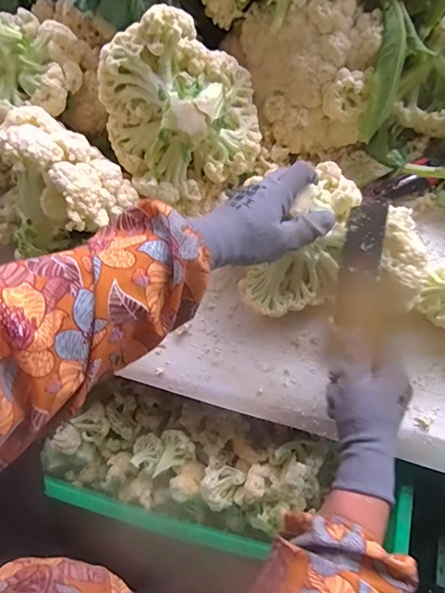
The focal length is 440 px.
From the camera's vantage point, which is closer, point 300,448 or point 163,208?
point 163,208

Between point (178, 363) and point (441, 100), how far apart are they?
0.493 m

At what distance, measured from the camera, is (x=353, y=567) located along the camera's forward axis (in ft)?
1.029

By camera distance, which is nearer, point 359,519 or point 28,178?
point 359,519

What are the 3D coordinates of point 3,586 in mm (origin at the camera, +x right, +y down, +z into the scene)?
(-181, 241, 354)

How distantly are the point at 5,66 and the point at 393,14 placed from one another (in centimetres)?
46.2

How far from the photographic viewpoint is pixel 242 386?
504 mm

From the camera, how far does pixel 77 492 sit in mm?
517

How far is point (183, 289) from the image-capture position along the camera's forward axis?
38.0 centimetres

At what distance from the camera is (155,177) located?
0.561m

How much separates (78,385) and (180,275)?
0.117 meters

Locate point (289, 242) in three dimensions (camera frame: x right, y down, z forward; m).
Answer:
(0.064, -0.051, 0.419)

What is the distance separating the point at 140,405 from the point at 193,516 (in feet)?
0.539

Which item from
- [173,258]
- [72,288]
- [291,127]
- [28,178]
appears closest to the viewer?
[72,288]

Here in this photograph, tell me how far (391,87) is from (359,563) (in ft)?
1.693

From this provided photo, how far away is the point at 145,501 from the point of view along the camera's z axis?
545 millimetres

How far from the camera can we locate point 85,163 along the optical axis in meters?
0.504

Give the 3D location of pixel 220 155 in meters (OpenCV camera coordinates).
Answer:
(-0.002, -0.178, 0.568)

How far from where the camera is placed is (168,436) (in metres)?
0.560

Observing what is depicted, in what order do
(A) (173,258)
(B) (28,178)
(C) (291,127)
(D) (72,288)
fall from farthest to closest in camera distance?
(C) (291,127)
(B) (28,178)
(A) (173,258)
(D) (72,288)

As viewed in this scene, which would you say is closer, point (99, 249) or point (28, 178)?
point (99, 249)

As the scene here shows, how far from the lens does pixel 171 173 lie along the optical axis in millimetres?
572

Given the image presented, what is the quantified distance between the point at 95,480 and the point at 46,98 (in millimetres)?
511
